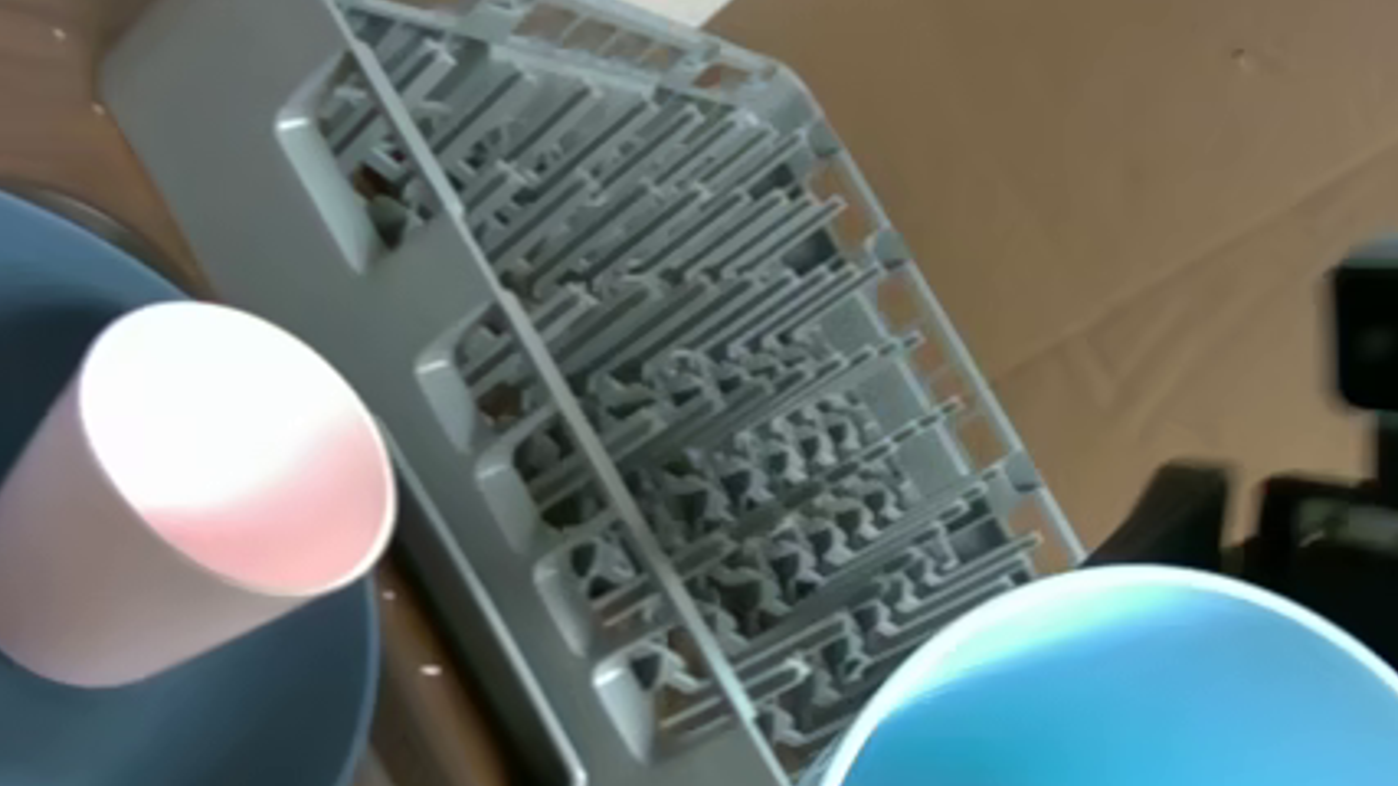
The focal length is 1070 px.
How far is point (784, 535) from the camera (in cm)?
59.7
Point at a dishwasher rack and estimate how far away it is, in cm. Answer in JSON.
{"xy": [666, 433], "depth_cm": 52.6}
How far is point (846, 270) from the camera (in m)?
0.748
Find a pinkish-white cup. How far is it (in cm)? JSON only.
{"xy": [194, 502], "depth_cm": 23.2}
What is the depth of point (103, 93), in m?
0.376
